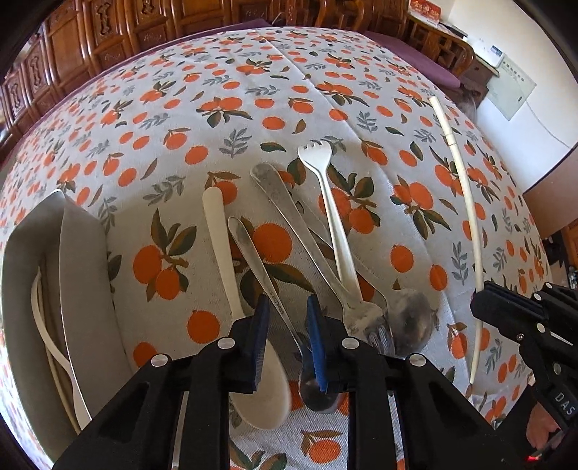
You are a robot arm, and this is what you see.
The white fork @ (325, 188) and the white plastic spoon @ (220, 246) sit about eight centimetres from each other.
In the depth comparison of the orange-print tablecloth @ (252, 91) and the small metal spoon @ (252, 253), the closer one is the small metal spoon.
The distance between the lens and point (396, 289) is fourteen centimetres.
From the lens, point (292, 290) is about fourteen centimetres away.
